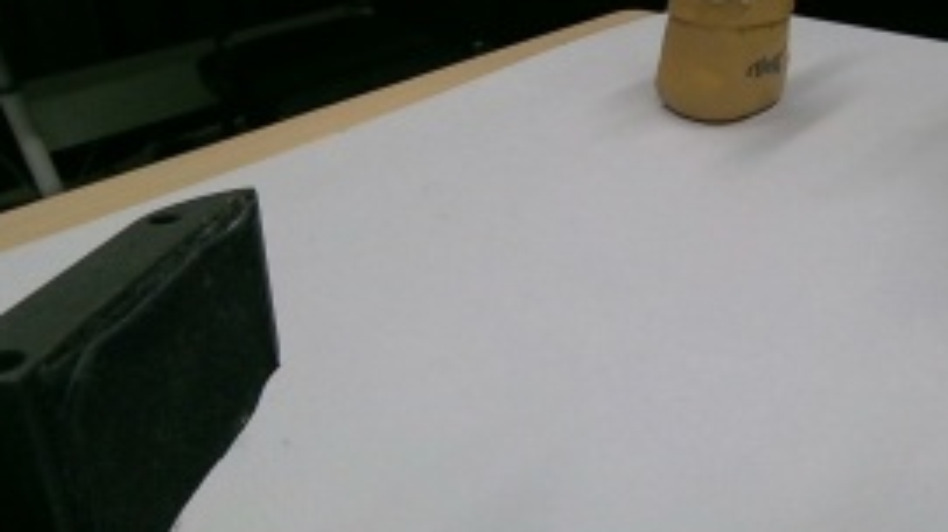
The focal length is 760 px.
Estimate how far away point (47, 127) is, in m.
1.453
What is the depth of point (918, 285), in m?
0.317
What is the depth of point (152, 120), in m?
1.558
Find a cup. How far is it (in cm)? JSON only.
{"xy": [725, 47], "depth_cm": 44.6}
